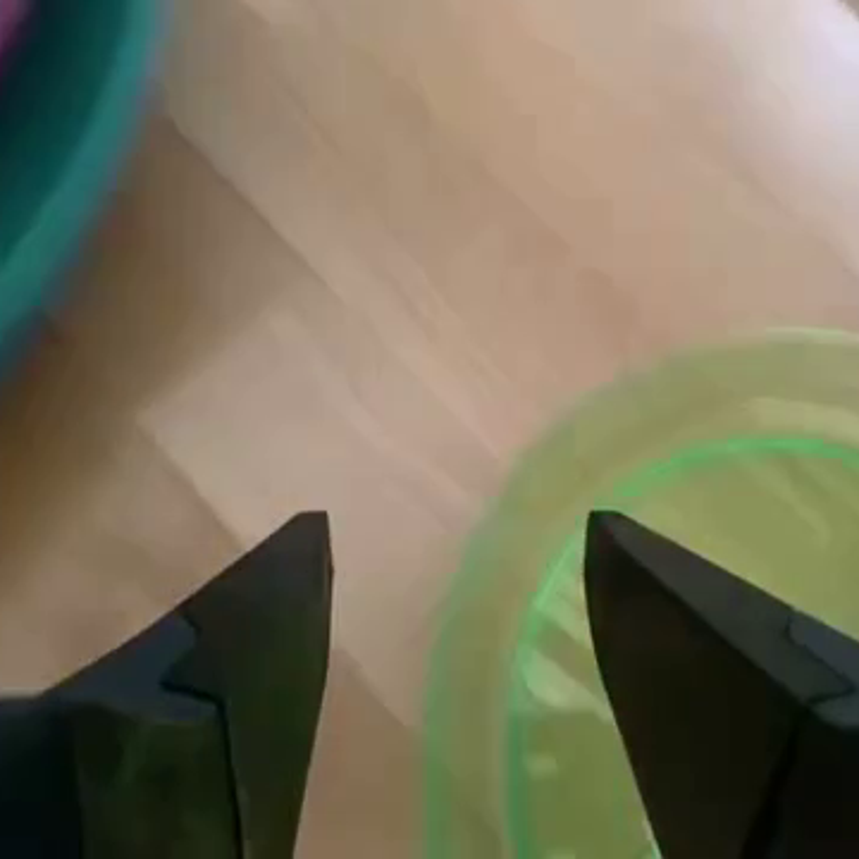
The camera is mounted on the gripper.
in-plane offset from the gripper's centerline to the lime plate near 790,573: Right: 67 millimeters / down: 22 millimeters.
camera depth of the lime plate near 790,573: 146 millimeters.
